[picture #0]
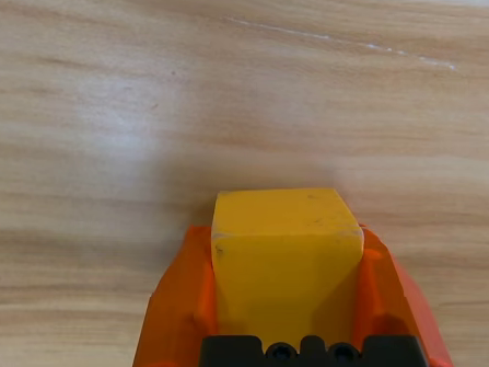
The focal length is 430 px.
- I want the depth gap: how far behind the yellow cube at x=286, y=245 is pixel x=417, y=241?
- About 2.0 inches
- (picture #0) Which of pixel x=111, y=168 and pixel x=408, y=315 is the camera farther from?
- Pixel x=111, y=168
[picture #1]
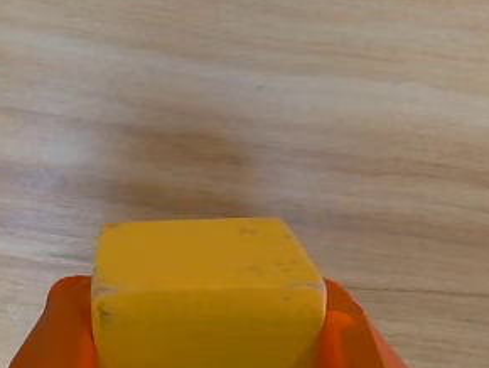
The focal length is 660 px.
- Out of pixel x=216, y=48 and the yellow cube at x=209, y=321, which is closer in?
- The yellow cube at x=209, y=321
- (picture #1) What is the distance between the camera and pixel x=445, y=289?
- About 8.9 inches
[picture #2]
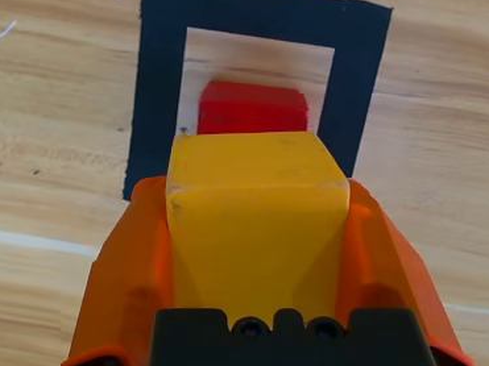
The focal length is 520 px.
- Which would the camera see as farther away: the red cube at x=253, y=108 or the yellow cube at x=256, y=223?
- The red cube
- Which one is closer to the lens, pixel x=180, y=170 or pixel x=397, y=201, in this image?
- Pixel x=180, y=170
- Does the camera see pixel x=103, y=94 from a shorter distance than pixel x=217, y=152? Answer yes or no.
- No
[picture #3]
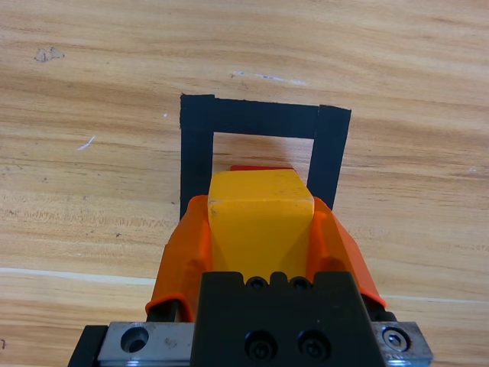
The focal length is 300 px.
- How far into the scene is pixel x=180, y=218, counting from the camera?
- About 8.0 inches
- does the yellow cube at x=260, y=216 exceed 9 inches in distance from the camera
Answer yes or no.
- No
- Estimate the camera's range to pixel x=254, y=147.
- About 7.4 inches
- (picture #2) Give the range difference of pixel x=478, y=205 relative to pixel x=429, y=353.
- About 6.4 inches
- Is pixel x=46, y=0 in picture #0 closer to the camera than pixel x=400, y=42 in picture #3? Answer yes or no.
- Yes
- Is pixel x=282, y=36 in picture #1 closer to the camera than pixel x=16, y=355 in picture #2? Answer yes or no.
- Yes
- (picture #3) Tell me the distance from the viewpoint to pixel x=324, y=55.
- About 6.7 inches
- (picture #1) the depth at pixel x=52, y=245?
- About 8.0 inches
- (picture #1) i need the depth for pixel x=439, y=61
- About 8.2 inches
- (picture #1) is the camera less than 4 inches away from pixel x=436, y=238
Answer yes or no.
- No
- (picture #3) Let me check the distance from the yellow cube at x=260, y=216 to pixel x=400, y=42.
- About 5.3 inches
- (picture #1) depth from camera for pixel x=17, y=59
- About 7.5 inches
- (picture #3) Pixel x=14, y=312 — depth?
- About 8.9 inches
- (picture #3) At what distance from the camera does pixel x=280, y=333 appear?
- About 2.6 inches
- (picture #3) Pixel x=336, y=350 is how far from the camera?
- About 2.4 inches
